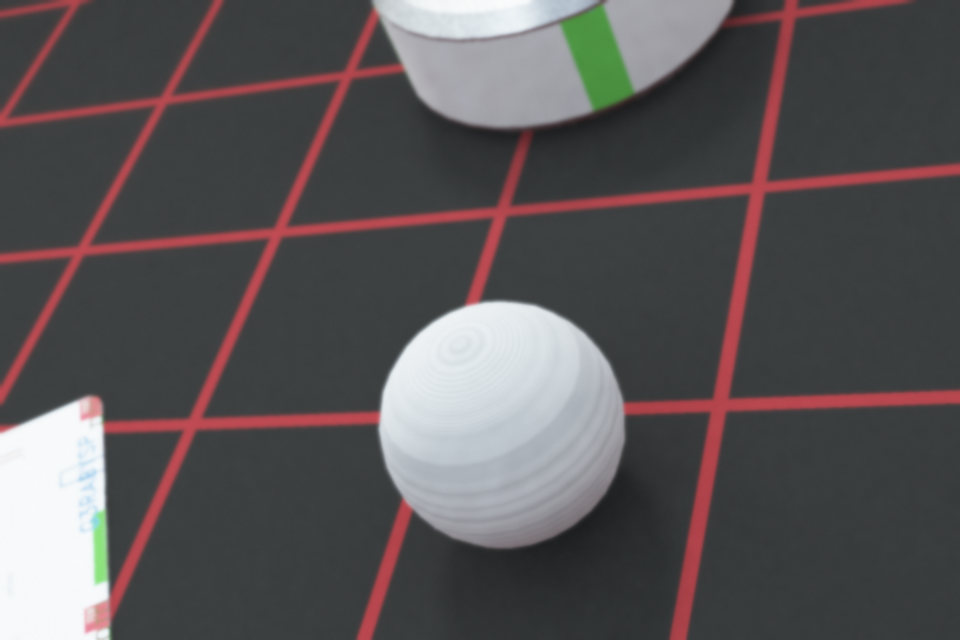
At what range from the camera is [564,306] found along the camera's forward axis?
0.321 m

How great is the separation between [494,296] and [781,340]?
0.215 ft

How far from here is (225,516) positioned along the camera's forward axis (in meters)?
0.314

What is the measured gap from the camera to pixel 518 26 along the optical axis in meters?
0.339

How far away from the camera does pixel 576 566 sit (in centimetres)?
27.5

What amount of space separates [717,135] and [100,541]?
0.513ft

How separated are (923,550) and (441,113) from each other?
0.170 meters

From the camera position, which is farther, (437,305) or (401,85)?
(401,85)

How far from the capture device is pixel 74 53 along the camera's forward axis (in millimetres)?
470

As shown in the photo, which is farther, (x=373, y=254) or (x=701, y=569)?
(x=373, y=254)

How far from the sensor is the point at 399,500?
30.1 cm

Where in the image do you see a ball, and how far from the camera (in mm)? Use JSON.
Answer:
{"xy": [502, 425], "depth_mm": 253}

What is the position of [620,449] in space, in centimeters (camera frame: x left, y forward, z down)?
(-2.4, 27.0, 2.2)

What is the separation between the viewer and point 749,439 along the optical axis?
28.1 centimetres

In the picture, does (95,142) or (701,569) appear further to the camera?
(95,142)

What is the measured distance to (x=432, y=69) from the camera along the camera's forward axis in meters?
0.360

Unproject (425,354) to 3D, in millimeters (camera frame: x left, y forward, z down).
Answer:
(9, 263, 6)

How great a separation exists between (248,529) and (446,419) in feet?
0.235
